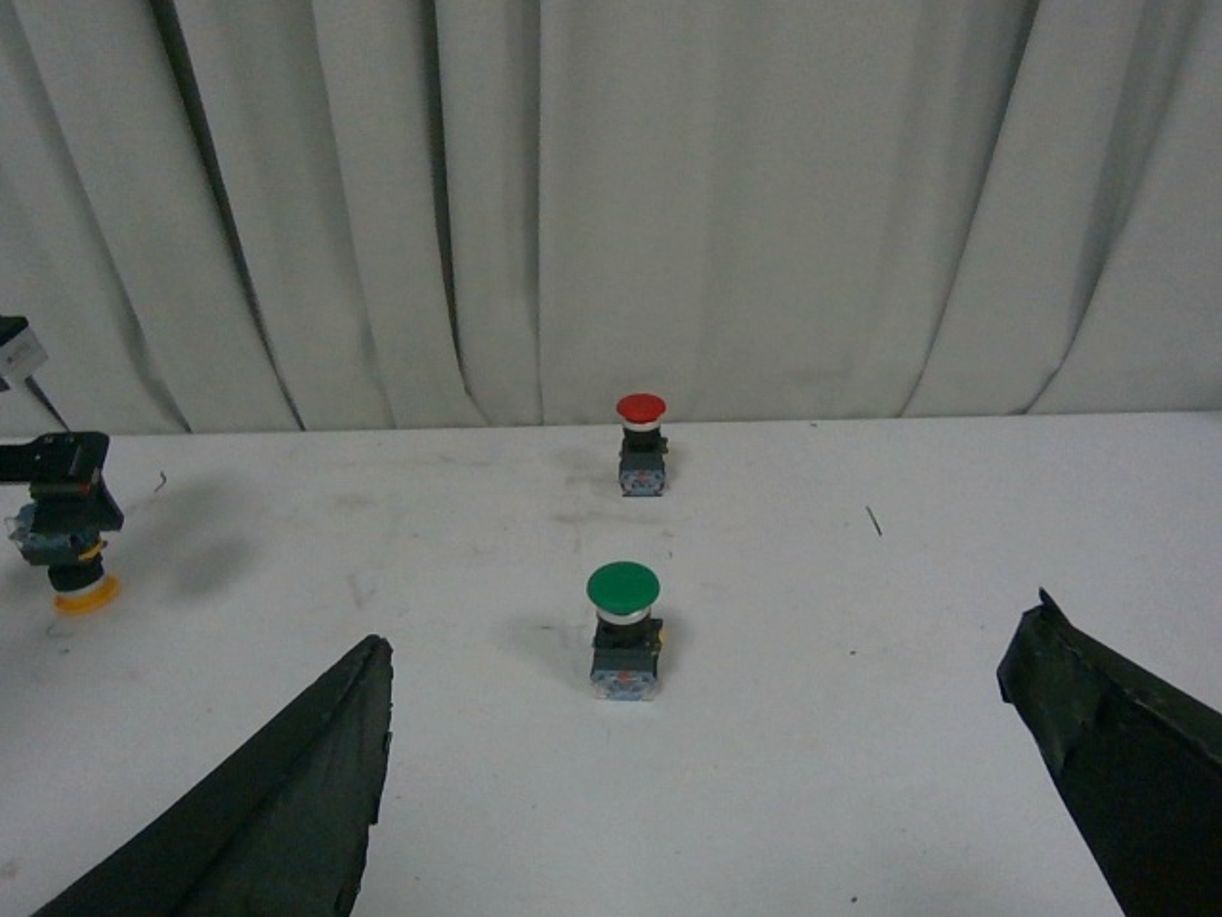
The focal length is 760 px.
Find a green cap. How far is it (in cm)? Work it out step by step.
Position in the image: (621, 587)
Edge pixels: (593, 602), (652, 573)
Apparent size = √((652 - 593)² + (602 - 573)²) = 66 px
Actual size ≈ 3.4 cm
Depth = focal length × actual size / apparent size = 760 × 3.4 / 66 = 39.2 cm
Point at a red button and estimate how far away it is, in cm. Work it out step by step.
Position in the image: (638, 409)
Edge pixels: (617, 408), (665, 408)
Apparent size = 665 - 617 = 48 px
Actual size ≈ 3.6 cm
Depth = focal length × actual size / apparent size = 760 × 3.6 / 48 = 57.0 cm
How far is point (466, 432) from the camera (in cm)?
70.1
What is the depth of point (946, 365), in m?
0.663
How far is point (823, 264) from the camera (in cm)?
60.4
